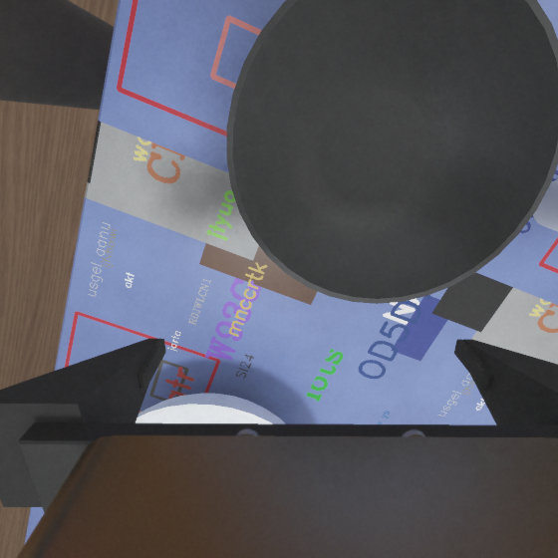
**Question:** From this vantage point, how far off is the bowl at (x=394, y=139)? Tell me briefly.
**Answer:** About 204 millimeters.

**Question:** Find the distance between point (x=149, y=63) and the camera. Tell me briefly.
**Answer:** 196 millimeters, roughly.

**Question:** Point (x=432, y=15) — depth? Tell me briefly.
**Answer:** 167 millimeters or so.

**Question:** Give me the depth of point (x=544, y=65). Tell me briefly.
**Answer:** Close to 157 millimeters.

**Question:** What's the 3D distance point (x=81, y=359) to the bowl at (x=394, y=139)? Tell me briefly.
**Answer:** Straight line: 268 millimeters.

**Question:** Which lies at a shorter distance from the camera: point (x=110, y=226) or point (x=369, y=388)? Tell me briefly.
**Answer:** It's point (x=110, y=226).

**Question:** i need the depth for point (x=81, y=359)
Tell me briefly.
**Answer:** It's roughly 274 millimeters from the lens.

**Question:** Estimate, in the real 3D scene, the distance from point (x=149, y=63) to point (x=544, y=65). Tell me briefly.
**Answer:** approx 193 millimeters

